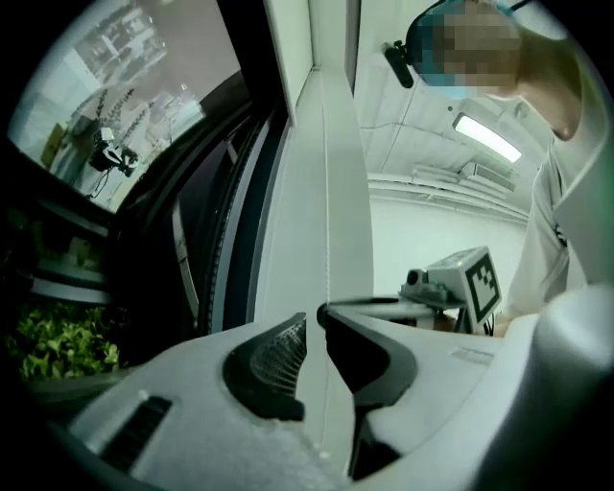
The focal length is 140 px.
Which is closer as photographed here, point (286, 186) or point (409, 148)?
point (286, 186)

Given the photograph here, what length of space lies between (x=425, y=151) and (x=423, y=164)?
0.731ft

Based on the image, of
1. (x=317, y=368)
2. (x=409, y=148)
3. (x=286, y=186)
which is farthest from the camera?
(x=409, y=148)

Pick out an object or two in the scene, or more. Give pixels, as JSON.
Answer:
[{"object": "bead chain", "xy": [328, 249]}]

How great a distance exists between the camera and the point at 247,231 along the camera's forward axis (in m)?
0.269

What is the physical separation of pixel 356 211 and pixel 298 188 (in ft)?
0.470

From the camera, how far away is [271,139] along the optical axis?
0.337 meters

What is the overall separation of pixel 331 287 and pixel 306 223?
13.9 cm

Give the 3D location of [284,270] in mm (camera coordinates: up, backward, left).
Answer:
(-51, -280, 49)

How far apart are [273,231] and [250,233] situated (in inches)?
2.05

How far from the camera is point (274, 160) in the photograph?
0.315 meters

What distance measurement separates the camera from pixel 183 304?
23.1 centimetres

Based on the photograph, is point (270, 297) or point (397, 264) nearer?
point (270, 297)

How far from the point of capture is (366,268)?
0.269 meters

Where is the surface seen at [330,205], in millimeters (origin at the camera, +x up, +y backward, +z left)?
(87, -310, -46)

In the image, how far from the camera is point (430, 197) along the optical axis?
169.3 cm

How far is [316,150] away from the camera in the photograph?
358mm

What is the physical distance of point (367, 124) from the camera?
1190mm
